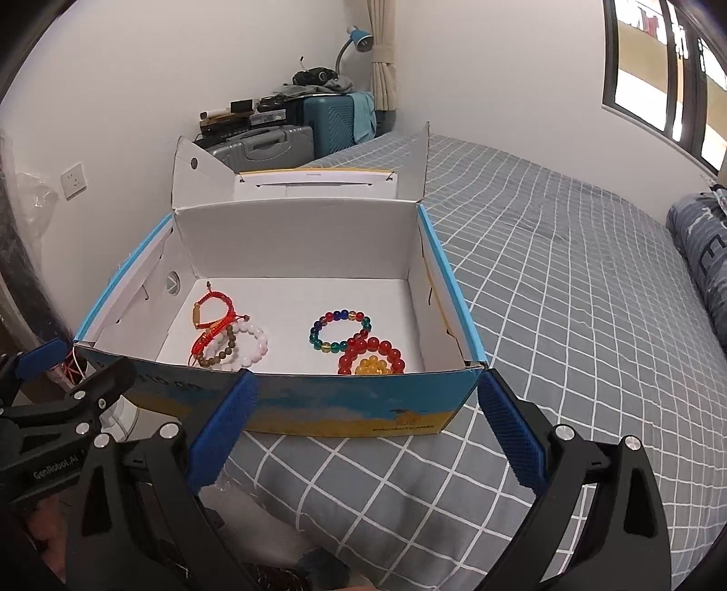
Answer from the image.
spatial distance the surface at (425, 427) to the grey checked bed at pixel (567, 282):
411 millimeters
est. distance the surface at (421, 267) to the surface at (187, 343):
297 millimeters
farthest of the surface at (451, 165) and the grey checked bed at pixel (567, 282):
the surface at (451, 165)
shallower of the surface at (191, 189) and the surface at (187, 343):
the surface at (187, 343)
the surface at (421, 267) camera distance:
304 millimeters
